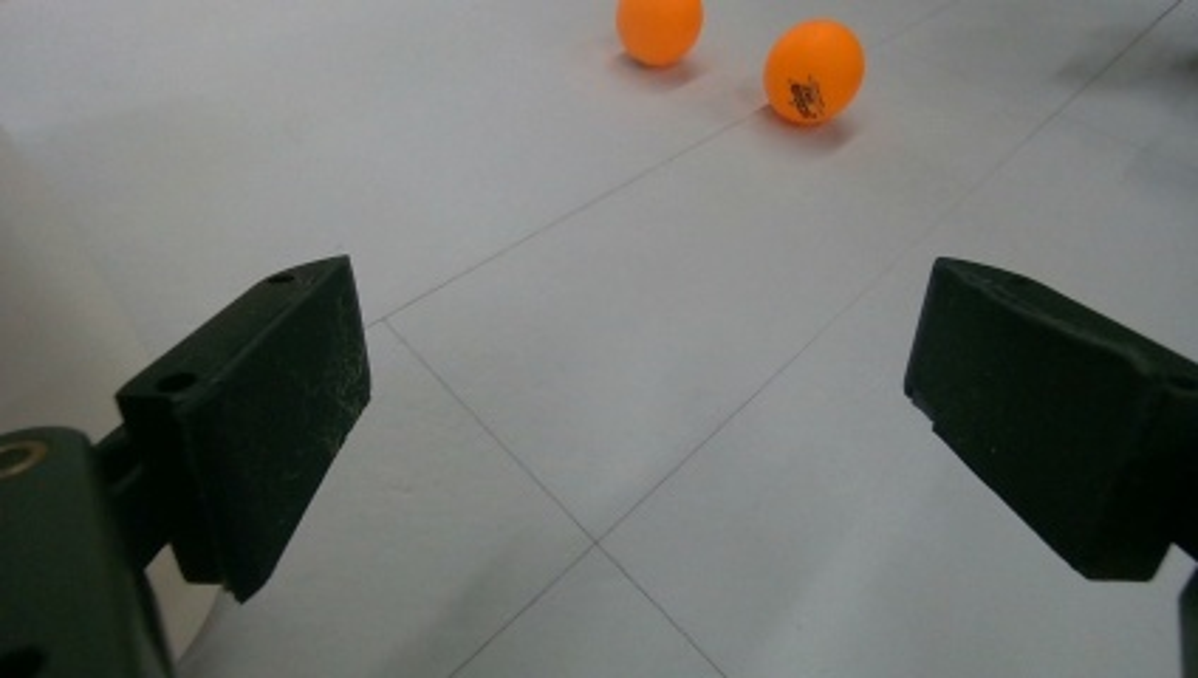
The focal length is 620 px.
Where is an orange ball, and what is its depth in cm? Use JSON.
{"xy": [812, 77], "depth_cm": 24.1}
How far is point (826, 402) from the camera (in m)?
0.172
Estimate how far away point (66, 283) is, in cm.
17.8
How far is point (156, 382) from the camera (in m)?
0.062
